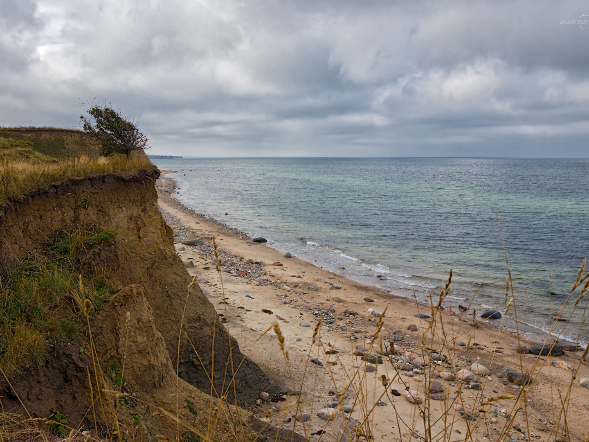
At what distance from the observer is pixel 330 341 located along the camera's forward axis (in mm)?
10624

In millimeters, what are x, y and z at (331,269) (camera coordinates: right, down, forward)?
(2153, 2802, 20591)

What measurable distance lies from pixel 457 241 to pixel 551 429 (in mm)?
20847

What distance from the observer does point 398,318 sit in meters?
13.9

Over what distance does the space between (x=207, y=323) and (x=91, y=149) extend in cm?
1692

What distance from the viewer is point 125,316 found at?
17.2ft

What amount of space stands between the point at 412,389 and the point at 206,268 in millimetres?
10955

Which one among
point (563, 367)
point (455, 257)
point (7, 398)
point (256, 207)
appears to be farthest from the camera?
point (256, 207)

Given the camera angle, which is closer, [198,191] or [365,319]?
[365,319]

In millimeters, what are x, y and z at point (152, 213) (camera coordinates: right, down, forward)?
(-3339, -185, 8580)

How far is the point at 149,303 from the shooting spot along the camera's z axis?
6209 mm

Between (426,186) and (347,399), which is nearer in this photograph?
(347,399)

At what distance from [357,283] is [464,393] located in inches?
379

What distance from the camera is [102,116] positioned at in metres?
12.3

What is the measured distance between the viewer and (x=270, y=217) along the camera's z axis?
38.8m

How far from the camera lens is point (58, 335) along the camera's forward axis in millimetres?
4433

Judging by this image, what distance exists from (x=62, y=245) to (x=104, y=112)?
7727mm

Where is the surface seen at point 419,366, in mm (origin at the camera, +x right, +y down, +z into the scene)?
(3403, 3970, 9759)

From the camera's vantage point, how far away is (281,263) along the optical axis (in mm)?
20713

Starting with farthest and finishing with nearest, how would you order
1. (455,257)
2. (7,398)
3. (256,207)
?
(256,207), (455,257), (7,398)

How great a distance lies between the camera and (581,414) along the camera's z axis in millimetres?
8619

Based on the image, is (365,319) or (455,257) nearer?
(365,319)

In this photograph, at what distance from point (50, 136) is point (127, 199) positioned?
60.2ft
